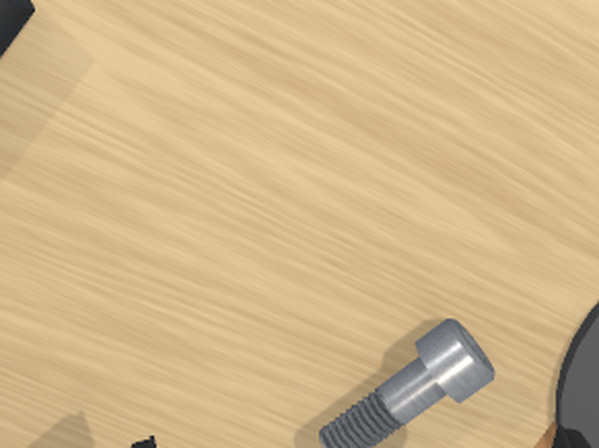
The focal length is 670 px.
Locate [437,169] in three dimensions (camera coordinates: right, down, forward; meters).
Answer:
(0.033, -0.013, 0.160)

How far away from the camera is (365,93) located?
0.154 metres

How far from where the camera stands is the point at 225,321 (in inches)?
6.84

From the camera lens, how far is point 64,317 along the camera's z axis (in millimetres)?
173

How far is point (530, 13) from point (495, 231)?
0.052 m

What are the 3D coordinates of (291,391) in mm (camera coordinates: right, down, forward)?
(-2, 45, 181)

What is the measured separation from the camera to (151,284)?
0.559 ft

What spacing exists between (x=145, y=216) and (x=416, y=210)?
6.6 cm

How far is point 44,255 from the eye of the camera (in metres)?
0.168

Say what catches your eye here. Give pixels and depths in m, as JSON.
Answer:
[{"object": "bolt", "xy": [410, 391], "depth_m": 0.165}]

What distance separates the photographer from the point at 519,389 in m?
0.181

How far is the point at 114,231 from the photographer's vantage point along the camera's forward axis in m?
0.165

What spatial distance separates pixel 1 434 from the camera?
18.5cm
